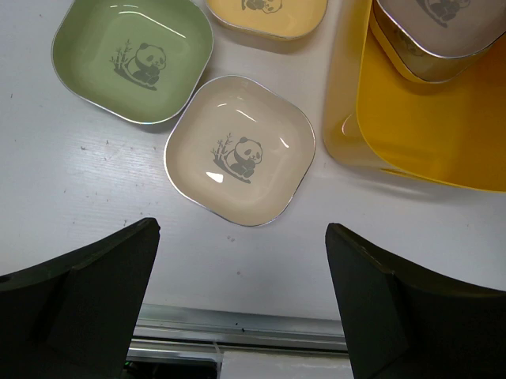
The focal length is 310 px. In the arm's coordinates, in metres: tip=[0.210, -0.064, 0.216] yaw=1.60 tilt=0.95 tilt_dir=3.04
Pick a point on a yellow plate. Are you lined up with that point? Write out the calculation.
Yellow plate: at (269, 12)
Spot straight below the gripper: (216, 216)
Gap right in the image ≈ 0.059 m
Gap up in the image ≈ 0.241 m
Image right, in the arm's axes = (cos(yaw), sin(yaw)) = (cos(1.60), sin(1.60)) = (-0.029, 1.000)
Image up, in the arm's axes = (-sin(yaw), cos(yaw)) = (-1.000, -0.029)
Move = gap right × image right + gap up × image up = 0.059 × (-0.029, 1.000) + 0.241 × (-1.000, -0.029) = (-0.243, 0.052) m
Target = tip + move = (0.210, -0.064) + (-0.243, 0.052) = (-0.033, -0.012) m
Length of the move = √((-0.243)² + 0.052²) = 0.249 m
Lined up (within 0.02 m)? 0.249 ≥ 0.02, so no
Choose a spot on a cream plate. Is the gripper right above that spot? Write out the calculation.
Cream plate: at (239, 150)
Spot straight below the gripper: (216, 216)
Gap right in the image ≈ 0.026 m
Gap up in the image ≈ 0.075 m
Image right, in the arm's axes = (cos(yaw), sin(yaw)) = (cos(1.60), sin(1.60)) = (-0.029, 1.000)
Image up, in the arm's axes = (-sin(yaw), cos(yaw)) = (-1.000, -0.029)
Move = gap right × image right + gap up × image up = 0.026 × (-0.029, 1.000) + 0.075 × (-1.000, -0.029) = (-0.076, 0.024) m
Target = tip + move = (0.210, -0.064) + (-0.076, 0.024) = (0.134, -0.040) m
Length of the move = √((-0.076)² + 0.024²) = 0.080 m
Lined up (within 0.02 m)? 0.080 ≥ 0.02, so no
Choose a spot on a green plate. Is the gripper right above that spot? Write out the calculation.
Green plate: at (133, 59)
Spot straight below the gripper: (216, 216)
Gap right in the image ≈ -0.094 m
Gap up in the image ≈ 0.174 m
Image right, in the arm's axes = (cos(yaw), sin(yaw)) = (cos(1.60), sin(1.60)) = (-0.029, 1.000)
Image up, in the arm's axes = (-sin(yaw), cos(yaw)) = (-1.000, -0.029)
Move = gap right × image right + gap up × image up = -0.094 × (-0.029, 1.000) + 0.174 × (-1.000, -0.029) = (-0.171, -0.099) m
Target = tip + move = (0.210, -0.064) + (-0.171, -0.099) = (0.039, -0.163) m
Length of the move = √((-0.171)² + (-0.099)²) = 0.198 m
Lined up (within 0.02 m)? 0.198 ≥ 0.02, so no
